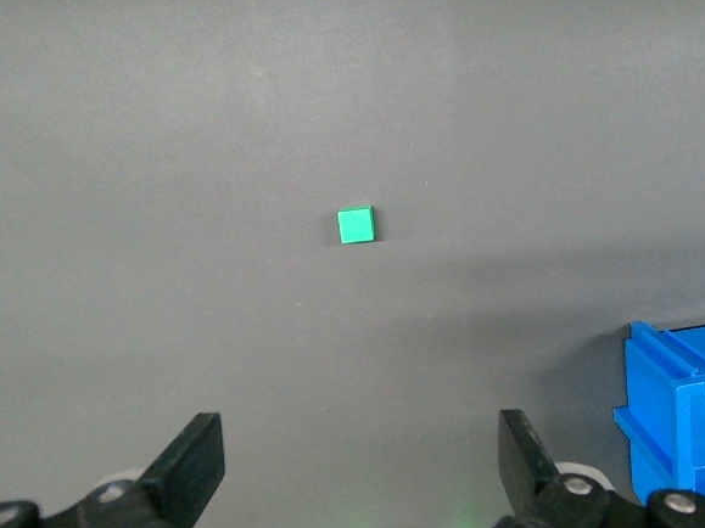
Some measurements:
The lateral move that lines the hand up with the green cube is 2.9cm left.
In the end effector frame, the vertical misalignment between the approach axis and the green cube is 7.6cm up.
The green cube lies ahead of the gripper tips, along the gripper axis, by 37.2cm.
